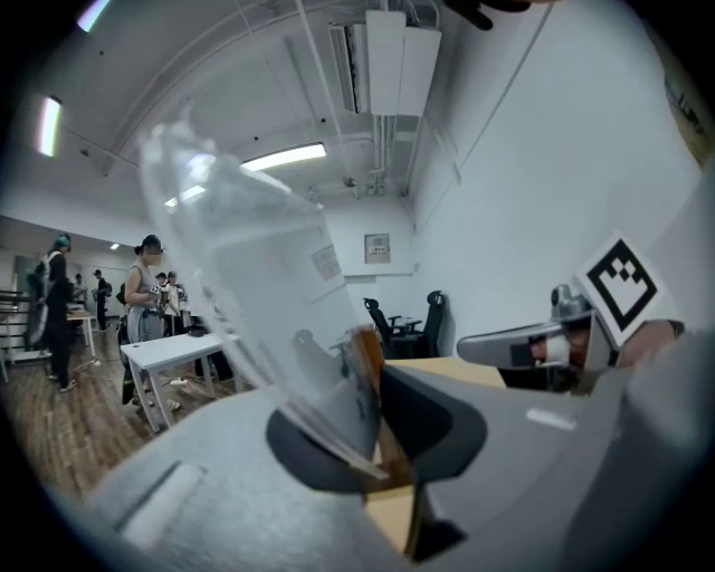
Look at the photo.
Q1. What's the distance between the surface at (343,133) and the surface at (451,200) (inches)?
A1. 64 in.

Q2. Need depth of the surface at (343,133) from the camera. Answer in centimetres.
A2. 174 cm.

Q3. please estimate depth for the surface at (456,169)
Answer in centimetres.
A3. 115 cm.

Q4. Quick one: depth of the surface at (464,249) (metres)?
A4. 1.24 m.

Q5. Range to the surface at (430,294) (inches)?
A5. 69 in.

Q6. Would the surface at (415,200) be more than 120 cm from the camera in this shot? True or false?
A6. True.

